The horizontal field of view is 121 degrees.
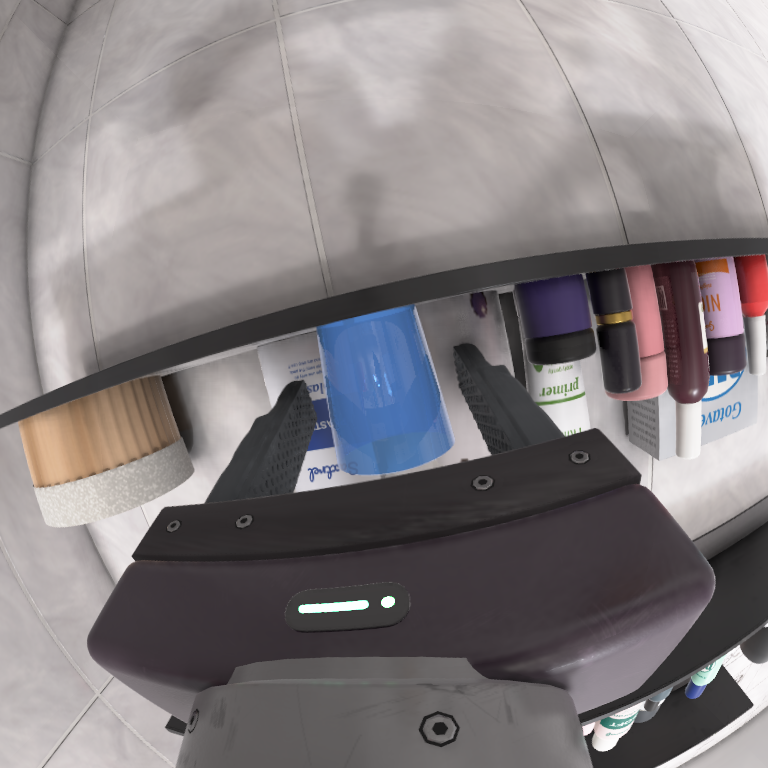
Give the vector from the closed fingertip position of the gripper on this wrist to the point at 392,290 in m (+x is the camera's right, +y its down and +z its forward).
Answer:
(0.004, -0.035, -0.052)

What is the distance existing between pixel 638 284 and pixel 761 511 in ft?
1.405

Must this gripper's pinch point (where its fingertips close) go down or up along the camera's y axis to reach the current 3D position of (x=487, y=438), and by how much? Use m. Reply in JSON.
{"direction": "down", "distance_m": 0.020}

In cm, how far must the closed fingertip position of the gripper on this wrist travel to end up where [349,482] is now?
9.0

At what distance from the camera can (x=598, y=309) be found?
5.56 inches

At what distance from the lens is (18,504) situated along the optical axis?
0.225m

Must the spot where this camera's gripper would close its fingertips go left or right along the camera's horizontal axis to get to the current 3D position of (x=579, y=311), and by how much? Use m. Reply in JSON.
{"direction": "right", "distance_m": 0.083}

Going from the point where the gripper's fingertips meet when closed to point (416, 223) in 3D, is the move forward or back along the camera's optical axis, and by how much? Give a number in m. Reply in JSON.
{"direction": "forward", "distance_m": 0.065}

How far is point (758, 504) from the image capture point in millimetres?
259

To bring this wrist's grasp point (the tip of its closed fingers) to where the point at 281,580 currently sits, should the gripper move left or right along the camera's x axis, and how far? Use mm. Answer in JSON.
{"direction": "left", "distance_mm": 16}

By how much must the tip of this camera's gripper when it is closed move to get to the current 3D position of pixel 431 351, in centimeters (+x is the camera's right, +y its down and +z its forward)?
(2.8, -1.9, 2.2)

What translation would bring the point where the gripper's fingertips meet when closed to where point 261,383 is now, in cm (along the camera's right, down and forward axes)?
(-9.5, 0.0, 8.9)

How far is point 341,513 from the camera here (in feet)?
0.223

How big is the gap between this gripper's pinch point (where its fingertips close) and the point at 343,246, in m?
0.127

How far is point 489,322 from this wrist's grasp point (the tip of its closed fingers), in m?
0.072

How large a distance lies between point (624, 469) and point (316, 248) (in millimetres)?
251

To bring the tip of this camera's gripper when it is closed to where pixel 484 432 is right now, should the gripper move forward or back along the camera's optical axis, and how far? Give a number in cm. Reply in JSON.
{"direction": "back", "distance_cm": 5.1}

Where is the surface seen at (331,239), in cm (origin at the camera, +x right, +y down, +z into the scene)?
(-3.9, -10.8, 25.6)

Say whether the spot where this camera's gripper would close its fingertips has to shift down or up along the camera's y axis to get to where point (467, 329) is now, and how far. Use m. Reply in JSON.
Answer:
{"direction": "up", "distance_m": 0.030}

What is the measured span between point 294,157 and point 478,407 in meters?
0.245
